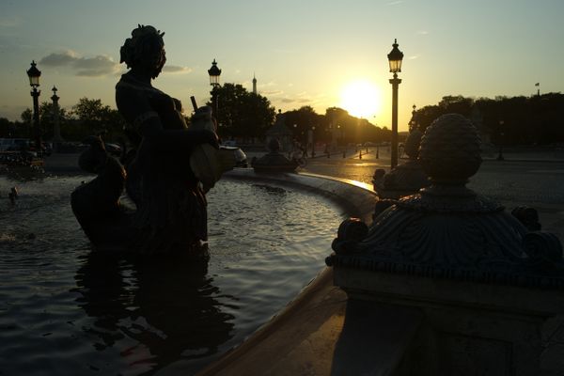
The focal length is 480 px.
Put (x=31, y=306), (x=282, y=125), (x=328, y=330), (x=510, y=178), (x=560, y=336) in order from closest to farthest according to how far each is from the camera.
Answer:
(x=328, y=330) → (x=560, y=336) → (x=31, y=306) → (x=510, y=178) → (x=282, y=125)

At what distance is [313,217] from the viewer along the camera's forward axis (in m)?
8.63

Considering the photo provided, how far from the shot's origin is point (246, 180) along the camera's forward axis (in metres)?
16.5

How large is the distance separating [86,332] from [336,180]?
382 inches

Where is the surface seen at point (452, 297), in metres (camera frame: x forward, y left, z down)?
(2.19, -0.78, 0.50)

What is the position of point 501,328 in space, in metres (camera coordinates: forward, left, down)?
(2.16, -0.99, 0.64)

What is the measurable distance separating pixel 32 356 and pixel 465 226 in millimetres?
2791

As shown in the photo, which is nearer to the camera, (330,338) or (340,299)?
(330,338)

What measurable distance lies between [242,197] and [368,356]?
964cm

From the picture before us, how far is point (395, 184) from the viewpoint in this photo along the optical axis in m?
5.61

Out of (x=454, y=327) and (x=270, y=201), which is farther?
(x=270, y=201)

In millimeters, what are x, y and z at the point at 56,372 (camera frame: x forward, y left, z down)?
(2891, 1363, 1118)

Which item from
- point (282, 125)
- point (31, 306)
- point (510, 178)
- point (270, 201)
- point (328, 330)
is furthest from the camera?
point (282, 125)

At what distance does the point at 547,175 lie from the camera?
21312mm

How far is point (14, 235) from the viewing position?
6.92 m

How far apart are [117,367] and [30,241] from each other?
4.29 meters

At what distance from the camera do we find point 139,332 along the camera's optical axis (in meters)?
3.42

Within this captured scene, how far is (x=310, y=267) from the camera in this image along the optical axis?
204 inches

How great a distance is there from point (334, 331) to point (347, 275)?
36cm

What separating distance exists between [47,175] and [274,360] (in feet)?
62.1

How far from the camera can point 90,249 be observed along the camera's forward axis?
5871 mm

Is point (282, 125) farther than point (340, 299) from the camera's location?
Yes

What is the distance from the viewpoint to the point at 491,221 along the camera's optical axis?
2.36 metres
